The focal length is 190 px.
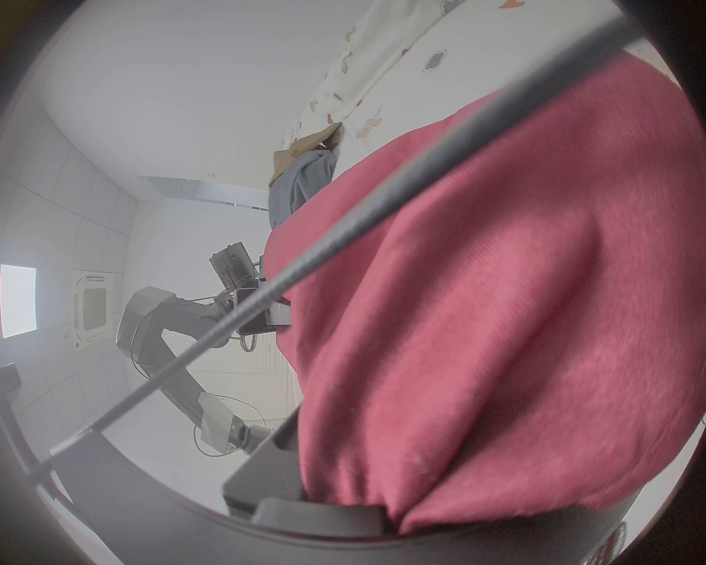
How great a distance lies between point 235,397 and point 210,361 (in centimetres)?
58.9

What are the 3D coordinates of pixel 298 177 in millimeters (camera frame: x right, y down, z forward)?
(-137, -268, 435)

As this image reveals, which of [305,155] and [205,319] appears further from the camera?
[305,155]

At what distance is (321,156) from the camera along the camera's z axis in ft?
1.497

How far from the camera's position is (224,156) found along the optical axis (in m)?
1.265

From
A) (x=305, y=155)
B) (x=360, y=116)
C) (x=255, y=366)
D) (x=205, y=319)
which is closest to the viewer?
(x=205, y=319)

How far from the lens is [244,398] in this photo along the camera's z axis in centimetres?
213.3

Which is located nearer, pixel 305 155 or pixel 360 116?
pixel 360 116

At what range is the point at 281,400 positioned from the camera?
93.01 inches

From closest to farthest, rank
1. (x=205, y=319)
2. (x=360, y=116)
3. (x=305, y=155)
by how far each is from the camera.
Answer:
(x=205, y=319) < (x=360, y=116) < (x=305, y=155)

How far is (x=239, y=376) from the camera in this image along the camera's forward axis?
7.231 ft

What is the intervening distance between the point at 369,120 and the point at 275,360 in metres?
2.822

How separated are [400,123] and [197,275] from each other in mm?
3001

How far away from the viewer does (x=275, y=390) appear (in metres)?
2.364

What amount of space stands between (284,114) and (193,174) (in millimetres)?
1468

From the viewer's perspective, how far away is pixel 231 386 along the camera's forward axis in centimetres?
211.9

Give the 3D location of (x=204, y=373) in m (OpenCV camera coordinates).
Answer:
(-1.981, 1.211, 2.019)

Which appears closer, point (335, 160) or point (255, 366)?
point (335, 160)

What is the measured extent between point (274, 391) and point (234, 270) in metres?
2.765

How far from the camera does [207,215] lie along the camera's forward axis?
8.736 ft

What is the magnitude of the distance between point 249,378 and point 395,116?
9.680 feet

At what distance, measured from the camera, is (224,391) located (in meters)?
2.058

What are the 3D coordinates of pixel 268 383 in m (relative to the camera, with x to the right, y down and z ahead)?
(-1.167, 1.387, 2.354)
